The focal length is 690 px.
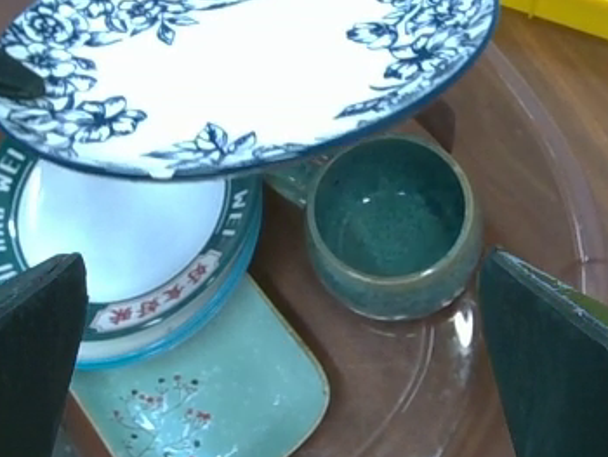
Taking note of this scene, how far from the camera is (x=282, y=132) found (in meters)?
0.24

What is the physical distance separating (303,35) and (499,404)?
0.26 m

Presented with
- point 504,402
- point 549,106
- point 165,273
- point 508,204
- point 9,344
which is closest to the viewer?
point 9,344

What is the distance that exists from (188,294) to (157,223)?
6.2 cm

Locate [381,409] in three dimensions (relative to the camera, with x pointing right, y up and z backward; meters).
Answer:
(0.048, -0.113, -0.437)

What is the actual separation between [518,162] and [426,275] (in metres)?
0.08

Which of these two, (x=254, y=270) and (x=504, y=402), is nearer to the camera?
(x=504, y=402)

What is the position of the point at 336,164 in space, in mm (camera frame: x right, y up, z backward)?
(19, 38, -401)

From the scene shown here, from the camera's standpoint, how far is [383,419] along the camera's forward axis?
435 millimetres

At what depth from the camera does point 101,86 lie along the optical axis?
283 millimetres

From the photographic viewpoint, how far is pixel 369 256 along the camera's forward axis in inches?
17.83

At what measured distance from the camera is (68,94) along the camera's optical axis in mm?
278

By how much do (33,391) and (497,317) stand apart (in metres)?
0.09

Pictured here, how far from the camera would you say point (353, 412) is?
1.440ft

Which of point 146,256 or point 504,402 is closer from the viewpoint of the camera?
point 504,402

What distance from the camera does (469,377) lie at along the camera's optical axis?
433 millimetres

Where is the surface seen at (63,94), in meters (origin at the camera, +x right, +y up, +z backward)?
(-0.100, 0.055, -0.278)

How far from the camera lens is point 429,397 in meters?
0.43

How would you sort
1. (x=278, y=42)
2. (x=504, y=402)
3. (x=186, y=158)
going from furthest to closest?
1. (x=278, y=42)
2. (x=186, y=158)
3. (x=504, y=402)

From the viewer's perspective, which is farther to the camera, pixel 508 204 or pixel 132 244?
pixel 132 244

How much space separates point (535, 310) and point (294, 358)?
0.32m

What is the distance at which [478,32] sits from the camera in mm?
250

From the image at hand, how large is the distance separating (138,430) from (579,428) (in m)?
0.38
